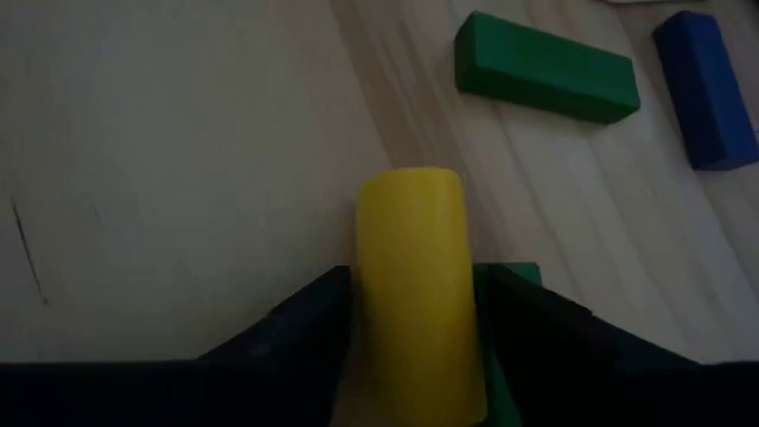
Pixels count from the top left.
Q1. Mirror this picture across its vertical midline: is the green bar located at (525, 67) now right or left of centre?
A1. left

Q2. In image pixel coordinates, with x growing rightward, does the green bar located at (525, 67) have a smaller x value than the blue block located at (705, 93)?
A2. yes

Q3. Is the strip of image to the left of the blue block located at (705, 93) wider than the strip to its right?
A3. yes

